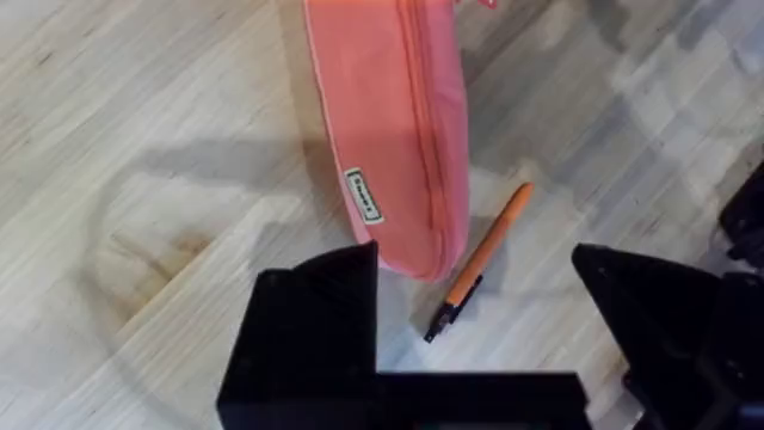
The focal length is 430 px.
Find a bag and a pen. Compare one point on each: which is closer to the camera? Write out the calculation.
Bag: pixel (388, 131), depth ≈ 24.2 cm
Pen: pixel (480, 259), depth ≈ 33.0 cm
Comparison: 24.2 < 33.0
Answer: bag
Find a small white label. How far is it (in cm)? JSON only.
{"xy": [363, 196], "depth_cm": 27.0}
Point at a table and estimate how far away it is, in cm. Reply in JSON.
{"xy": [142, 108], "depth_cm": 27.7}
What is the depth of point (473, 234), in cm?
33.4
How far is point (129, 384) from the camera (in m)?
0.277
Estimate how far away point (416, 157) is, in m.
0.234
